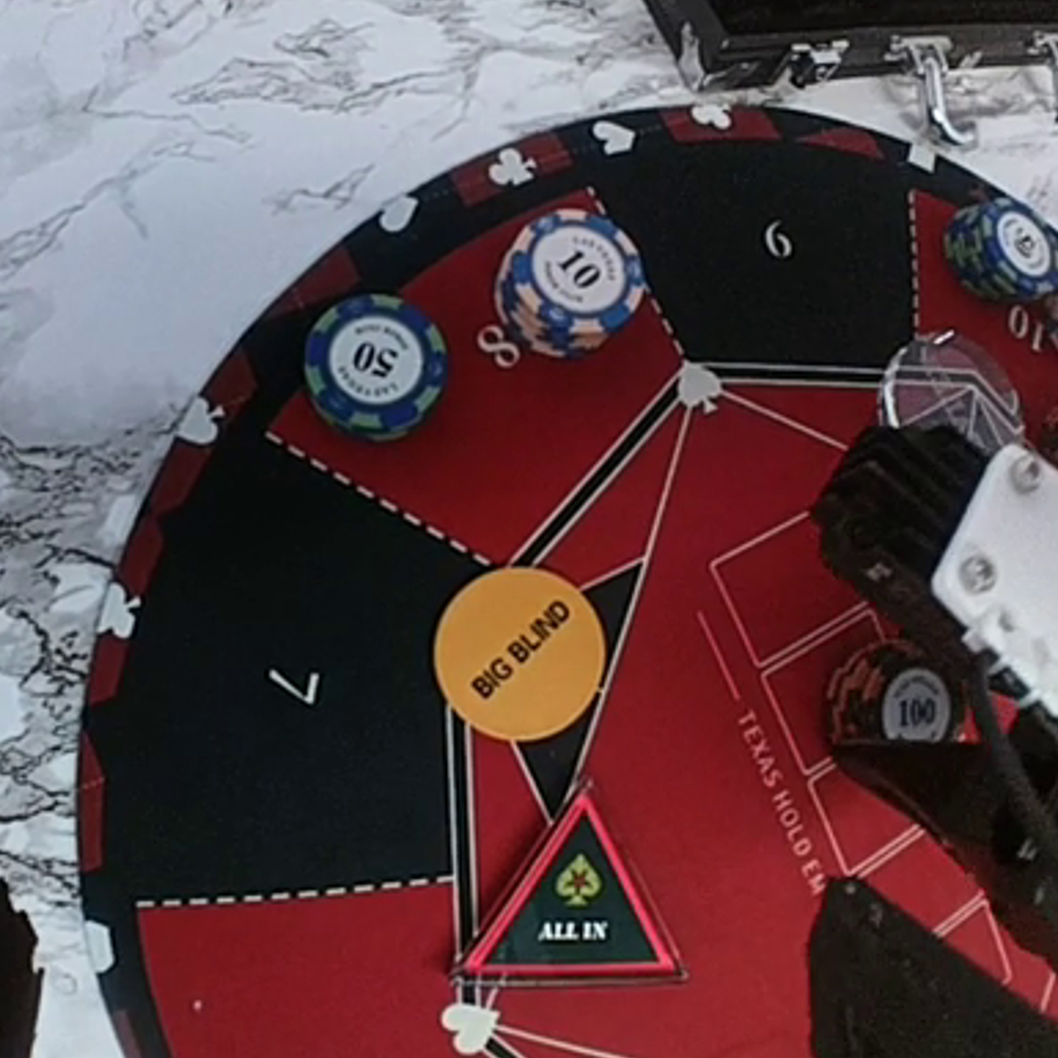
Hey, can you tell me if the orange disc is narrower than 0.03 meters? Format: JSON

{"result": false}

What is the camera-frame offset (left/right, up/down, forward/back) of the triangular marker at pixel (578, 921) relative to the orange disc at pixel (518, 638)? I need it in m. Roughly is fine. Positive means right and up and forward. Format: JSON

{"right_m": 0.02, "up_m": -0.08, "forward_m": -0.02}

